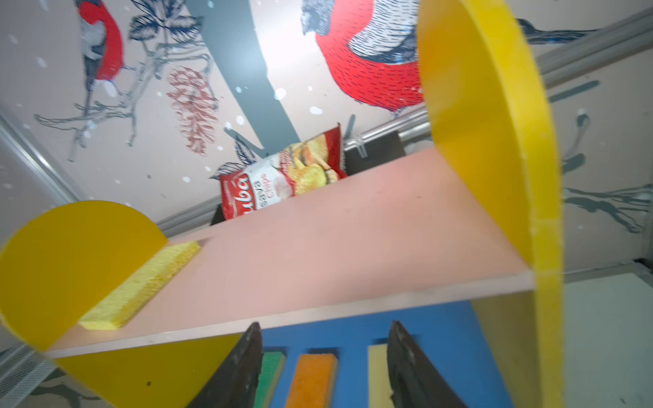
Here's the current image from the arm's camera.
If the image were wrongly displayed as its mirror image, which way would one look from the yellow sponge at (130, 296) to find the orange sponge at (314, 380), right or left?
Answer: Left.
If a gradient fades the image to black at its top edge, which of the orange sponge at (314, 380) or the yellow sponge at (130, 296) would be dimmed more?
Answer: The yellow sponge.
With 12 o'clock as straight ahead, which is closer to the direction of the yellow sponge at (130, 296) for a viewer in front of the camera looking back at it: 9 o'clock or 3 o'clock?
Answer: 3 o'clock.
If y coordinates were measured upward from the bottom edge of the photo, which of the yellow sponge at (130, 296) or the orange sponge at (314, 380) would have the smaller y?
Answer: The orange sponge.
